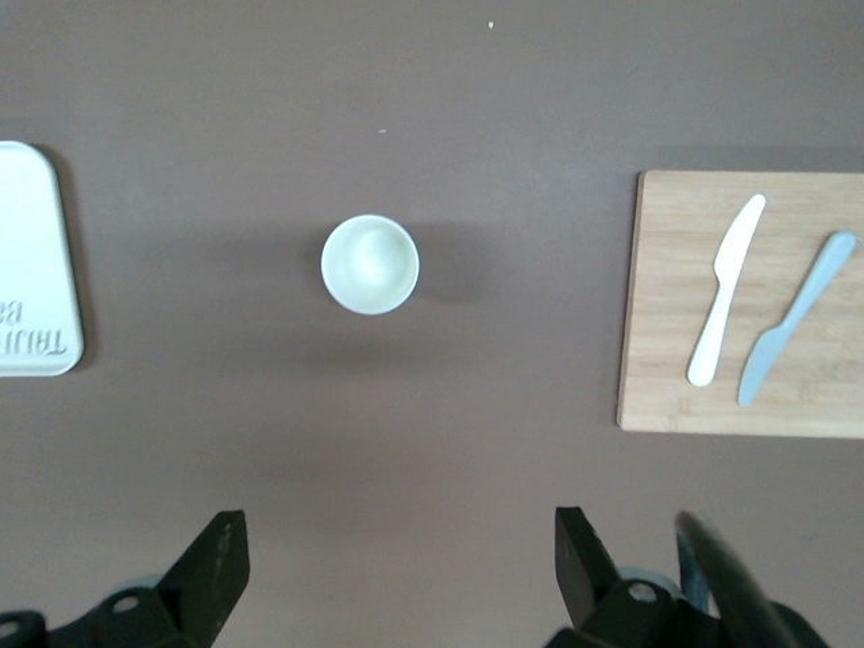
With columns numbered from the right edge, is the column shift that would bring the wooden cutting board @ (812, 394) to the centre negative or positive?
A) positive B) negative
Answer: A
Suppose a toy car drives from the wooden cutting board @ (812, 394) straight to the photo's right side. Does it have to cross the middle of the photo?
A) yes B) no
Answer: B
